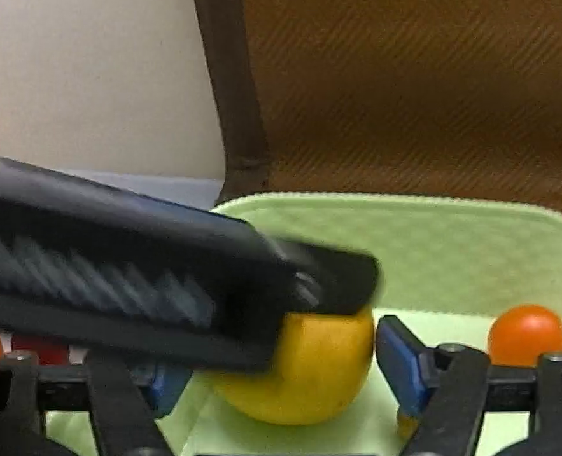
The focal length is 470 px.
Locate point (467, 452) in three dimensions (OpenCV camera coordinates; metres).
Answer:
(0.027, 0.033, 0.061)

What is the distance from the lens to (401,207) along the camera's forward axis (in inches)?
7.52

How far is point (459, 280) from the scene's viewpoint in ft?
0.651

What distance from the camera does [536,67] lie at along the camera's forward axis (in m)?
0.226

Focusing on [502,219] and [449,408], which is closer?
[449,408]

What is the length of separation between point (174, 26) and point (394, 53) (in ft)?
0.509

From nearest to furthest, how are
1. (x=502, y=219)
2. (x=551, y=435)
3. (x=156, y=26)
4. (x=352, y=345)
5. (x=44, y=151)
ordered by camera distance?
(x=551, y=435)
(x=352, y=345)
(x=502, y=219)
(x=156, y=26)
(x=44, y=151)

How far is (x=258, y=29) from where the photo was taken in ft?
0.908

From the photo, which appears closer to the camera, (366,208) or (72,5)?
(366,208)

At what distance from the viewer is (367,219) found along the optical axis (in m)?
0.197

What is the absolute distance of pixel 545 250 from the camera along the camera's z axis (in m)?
0.175

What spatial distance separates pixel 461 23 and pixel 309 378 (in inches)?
7.99

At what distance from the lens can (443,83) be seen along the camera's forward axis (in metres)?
0.249

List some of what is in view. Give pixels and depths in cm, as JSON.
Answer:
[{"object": "yellow fruit", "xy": [316, 372], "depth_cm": 13.4}]

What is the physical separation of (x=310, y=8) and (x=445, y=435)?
250mm

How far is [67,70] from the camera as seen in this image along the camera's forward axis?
0.345 m

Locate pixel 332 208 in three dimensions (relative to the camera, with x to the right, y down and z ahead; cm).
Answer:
(2.2, -0.8, 19.9)

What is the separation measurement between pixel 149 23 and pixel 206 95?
0.069 metres
